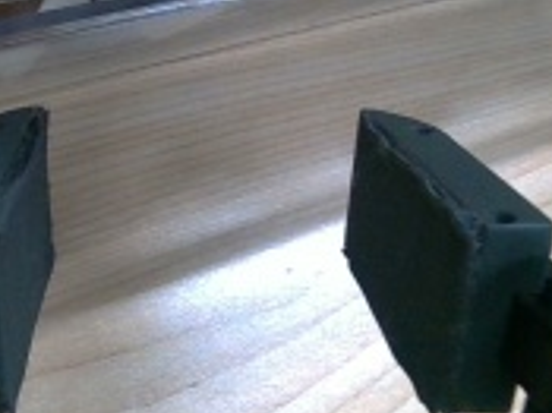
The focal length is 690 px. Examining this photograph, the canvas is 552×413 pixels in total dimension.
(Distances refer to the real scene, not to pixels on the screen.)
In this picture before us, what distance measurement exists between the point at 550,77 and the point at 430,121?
55 mm

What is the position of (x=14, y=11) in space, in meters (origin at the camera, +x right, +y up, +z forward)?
(-0.042, 0.031, 0.103)

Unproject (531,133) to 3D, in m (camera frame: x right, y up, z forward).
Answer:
(0.079, 0.023, 0.232)

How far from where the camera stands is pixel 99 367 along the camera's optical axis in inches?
6.02

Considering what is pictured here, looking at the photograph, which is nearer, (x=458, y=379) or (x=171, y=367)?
(x=458, y=379)

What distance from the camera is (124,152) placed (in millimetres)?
180

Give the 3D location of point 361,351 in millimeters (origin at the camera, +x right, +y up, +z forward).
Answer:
(20, -36, 177)

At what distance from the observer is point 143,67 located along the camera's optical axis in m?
0.195

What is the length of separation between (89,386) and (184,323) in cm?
2.7

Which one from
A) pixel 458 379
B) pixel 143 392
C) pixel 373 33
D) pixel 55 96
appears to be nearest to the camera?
pixel 458 379

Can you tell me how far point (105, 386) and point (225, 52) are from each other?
10.7 centimetres

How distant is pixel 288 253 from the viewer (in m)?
0.183

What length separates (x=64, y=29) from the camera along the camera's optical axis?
0.345 feet

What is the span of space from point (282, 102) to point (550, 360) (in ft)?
0.449

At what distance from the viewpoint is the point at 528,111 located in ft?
0.777

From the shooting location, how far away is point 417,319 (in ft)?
0.315

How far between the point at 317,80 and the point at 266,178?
41mm

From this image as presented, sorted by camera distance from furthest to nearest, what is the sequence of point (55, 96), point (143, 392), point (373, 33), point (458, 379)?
point (373, 33), point (55, 96), point (143, 392), point (458, 379)

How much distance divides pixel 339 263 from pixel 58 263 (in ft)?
0.239

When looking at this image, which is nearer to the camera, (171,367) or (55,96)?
(171,367)

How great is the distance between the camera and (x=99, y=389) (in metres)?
0.151

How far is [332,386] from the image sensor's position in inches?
6.69

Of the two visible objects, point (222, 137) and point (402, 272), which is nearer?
point (402, 272)
